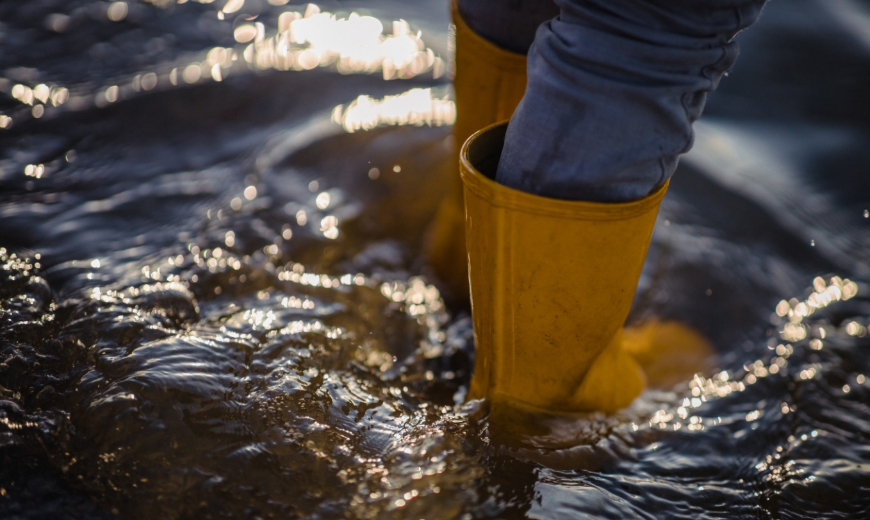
Is the yellow rubber boot at pixel [551, 289] small enough across to fit a 30 centimeters opening?
(A) No (B) Yes
Answer: B
